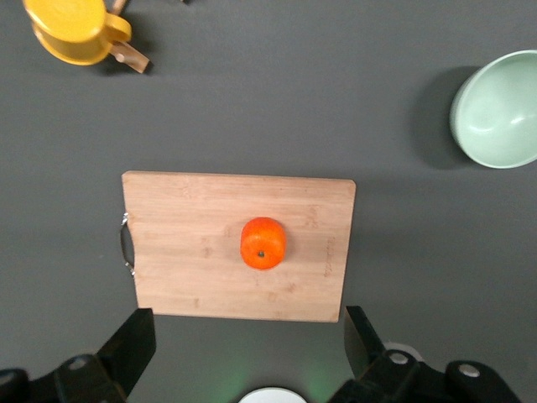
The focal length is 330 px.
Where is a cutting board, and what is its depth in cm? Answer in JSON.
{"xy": [187, 217], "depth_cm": 48.0}
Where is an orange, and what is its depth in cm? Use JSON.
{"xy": [263, 241], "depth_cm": 42.9}
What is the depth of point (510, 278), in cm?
51.4
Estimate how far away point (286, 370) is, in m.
0.584
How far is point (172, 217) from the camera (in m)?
0.480
